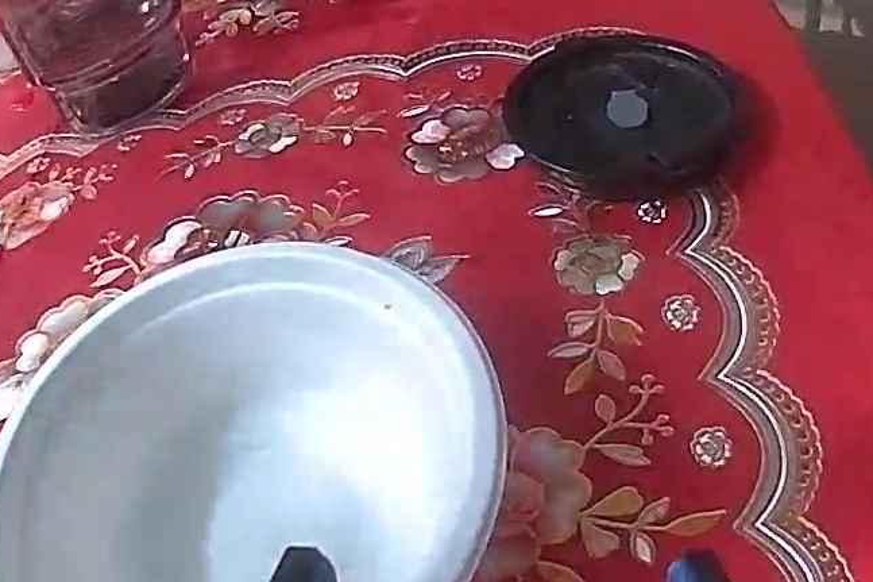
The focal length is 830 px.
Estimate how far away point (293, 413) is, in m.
0.223
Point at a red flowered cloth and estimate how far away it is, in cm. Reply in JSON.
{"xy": [737, 367], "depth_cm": 22.5}
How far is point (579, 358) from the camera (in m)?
0.235
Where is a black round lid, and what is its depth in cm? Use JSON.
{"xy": [632, 118], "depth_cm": 27.8}
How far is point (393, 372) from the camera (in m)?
0.204
